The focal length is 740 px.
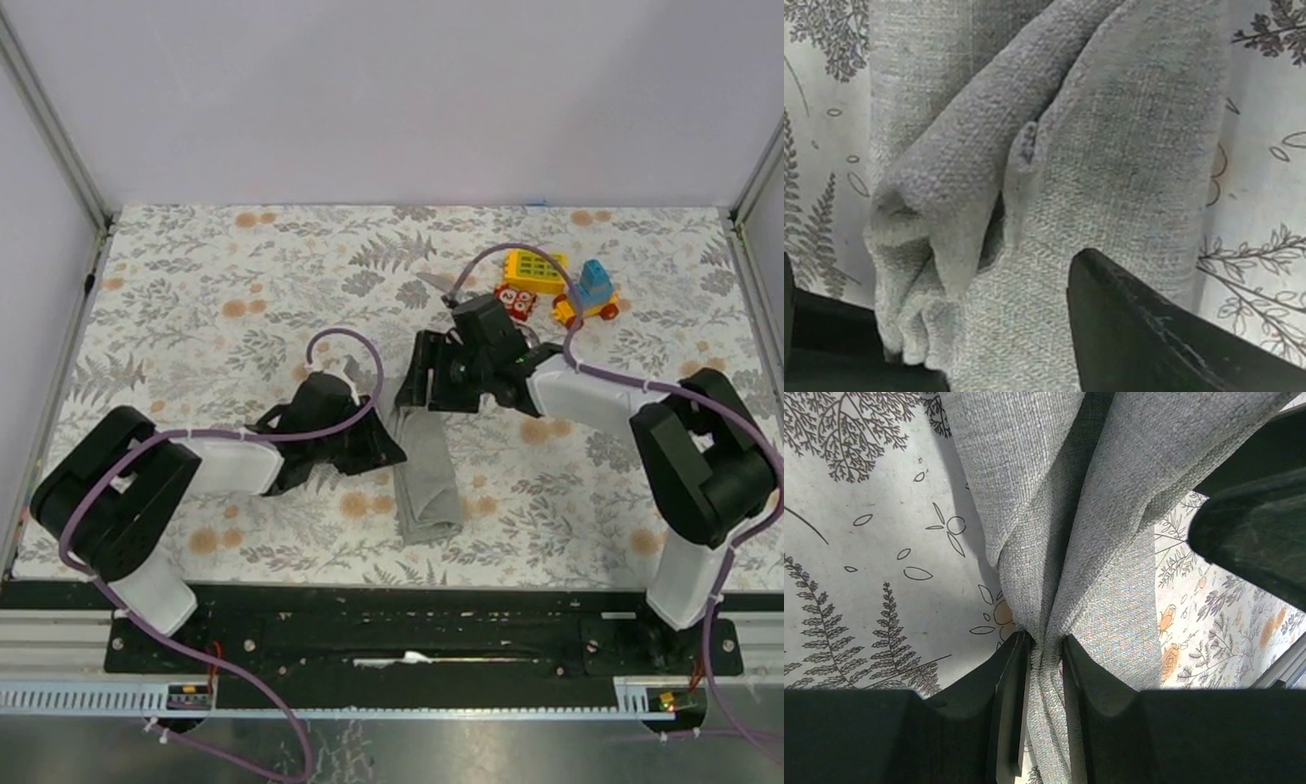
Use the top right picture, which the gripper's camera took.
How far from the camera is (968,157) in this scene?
14.7 centimetres

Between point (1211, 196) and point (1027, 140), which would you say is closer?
point (1027, 140)

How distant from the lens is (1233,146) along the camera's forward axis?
0.566 ft

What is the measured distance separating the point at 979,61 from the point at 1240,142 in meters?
0.061

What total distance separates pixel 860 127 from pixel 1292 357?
0.132 m

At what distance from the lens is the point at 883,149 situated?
19.2 centimetres

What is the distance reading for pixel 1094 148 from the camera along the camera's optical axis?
16.6cm

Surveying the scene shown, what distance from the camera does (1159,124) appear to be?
0.161 metres

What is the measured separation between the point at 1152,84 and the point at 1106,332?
60 millimetres

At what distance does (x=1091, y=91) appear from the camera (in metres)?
0.154

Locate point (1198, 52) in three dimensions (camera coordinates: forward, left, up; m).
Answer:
(0.154, -0.030, 0.029)

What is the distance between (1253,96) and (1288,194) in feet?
0.074

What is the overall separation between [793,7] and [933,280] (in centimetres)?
10.4

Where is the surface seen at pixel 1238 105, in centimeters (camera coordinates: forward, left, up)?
(16.9, -4.1, 2.0)

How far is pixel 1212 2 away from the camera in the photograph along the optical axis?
0.491 ft

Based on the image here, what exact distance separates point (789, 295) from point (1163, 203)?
8.3cm

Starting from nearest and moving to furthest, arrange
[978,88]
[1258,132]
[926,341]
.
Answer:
[978,88], [1258,132], [926,341]

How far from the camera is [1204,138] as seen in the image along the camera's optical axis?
6.42 inches

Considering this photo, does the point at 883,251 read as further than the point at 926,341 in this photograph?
No

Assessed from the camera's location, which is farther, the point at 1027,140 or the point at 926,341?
the point at 926,341

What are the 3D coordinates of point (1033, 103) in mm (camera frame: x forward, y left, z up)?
(147, 3, 18)

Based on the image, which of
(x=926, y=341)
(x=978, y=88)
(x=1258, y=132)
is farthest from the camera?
(x=926, y=341)

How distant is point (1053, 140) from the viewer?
0.518 feet
